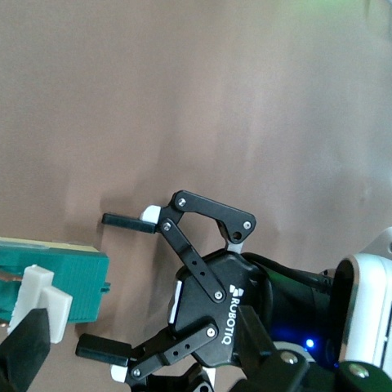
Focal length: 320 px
[request] How far left/right must the TCP travel to sit in line with the white toggle at x=42, y=295?
[reply] left 4.7 cm
[request] For the tool to point directly at the white toggle at x=42, y=295, does it move up or down in the camera picture?
[reply] up
